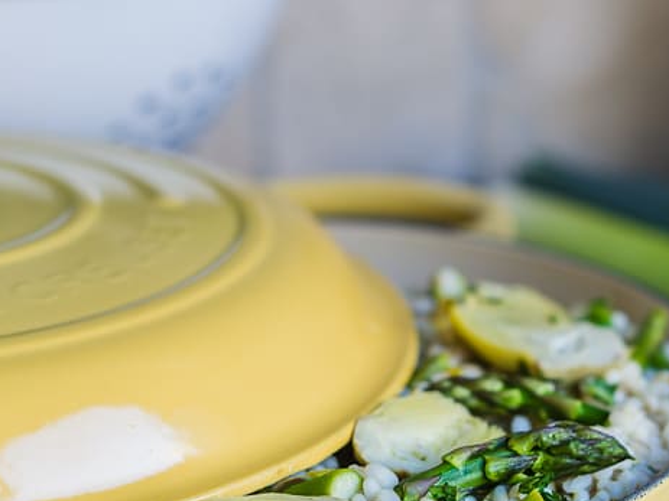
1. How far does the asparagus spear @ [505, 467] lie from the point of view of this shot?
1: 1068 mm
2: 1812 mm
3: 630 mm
3
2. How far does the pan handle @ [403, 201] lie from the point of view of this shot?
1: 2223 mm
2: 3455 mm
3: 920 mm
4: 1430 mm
3
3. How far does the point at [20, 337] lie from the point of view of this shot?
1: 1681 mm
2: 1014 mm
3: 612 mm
3
